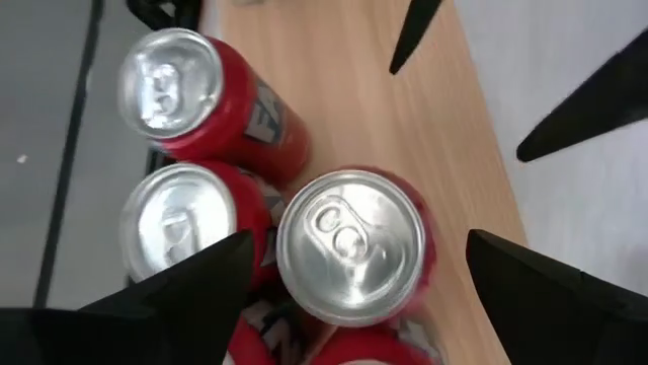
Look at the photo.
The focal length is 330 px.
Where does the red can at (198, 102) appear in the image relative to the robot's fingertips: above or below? Above
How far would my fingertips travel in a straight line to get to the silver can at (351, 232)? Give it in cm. About 0.8 centimeters
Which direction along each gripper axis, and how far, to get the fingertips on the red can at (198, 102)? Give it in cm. Left 6.6 centimeters, up 4.1 centimeters and forward 4.9 centimeters
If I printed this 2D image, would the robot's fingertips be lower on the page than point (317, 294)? No
